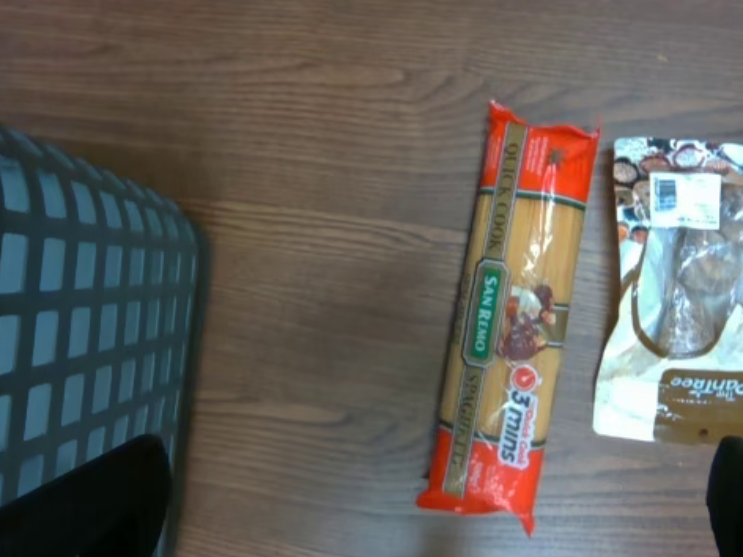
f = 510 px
1. Is it a move to the right to line the TCP up with the red-and-orange spaghetti pack? (yes/no)
yes
2. How far forward along the tool axis does the red-and-orange spaghetti pack sit relative to the gripper's fingertips?
24.5 centimetres
